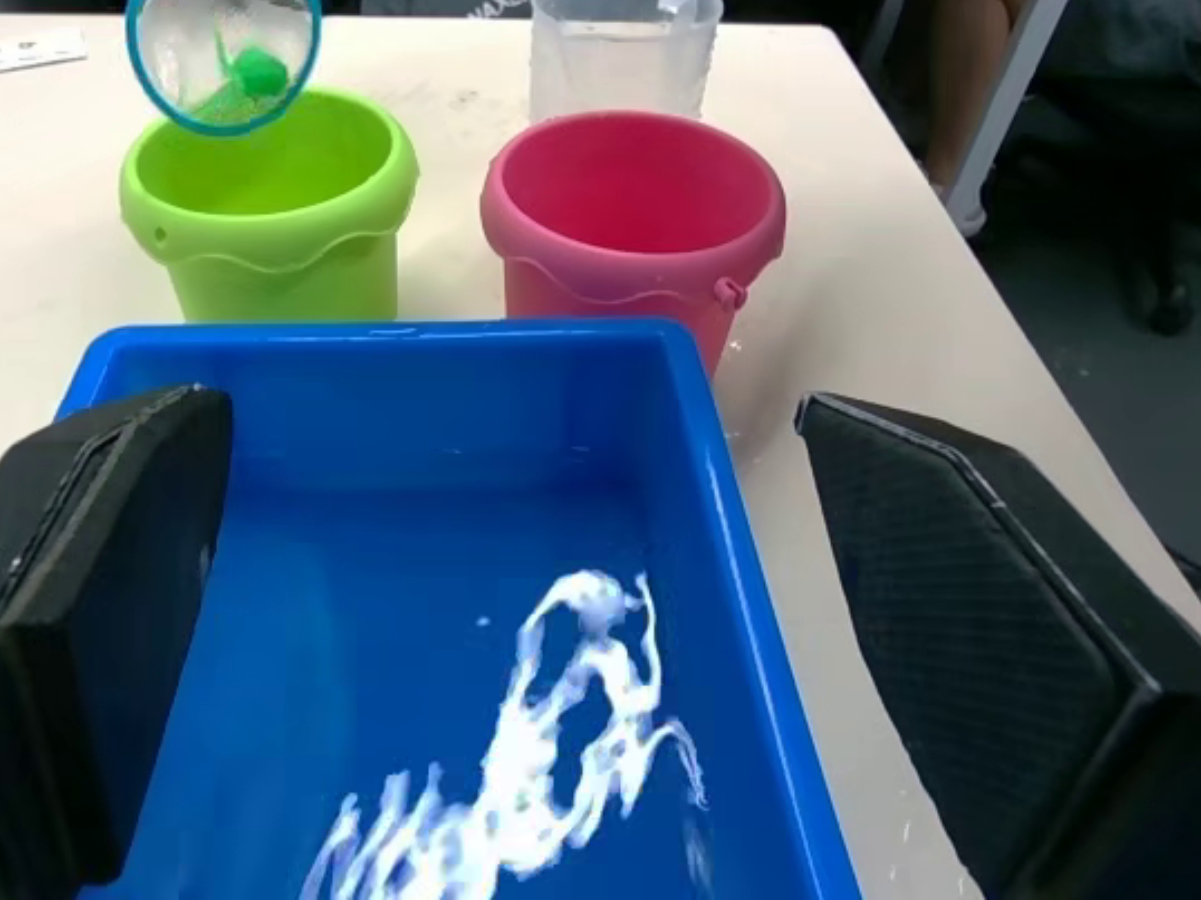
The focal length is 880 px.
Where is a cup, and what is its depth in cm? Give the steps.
Pixel: (585, 50)
Endpoints: (532, 44), (711, 44)
Span in pixels = 711 - 532 = 179 px
True span: about 8.3 cm
Distance from the camera = focal length * true span / span in pixels = 880 * 8.3 / 179 = 40.8 cm
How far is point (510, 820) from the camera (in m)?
0.23
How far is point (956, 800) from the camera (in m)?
0.07
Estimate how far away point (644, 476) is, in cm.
28.5
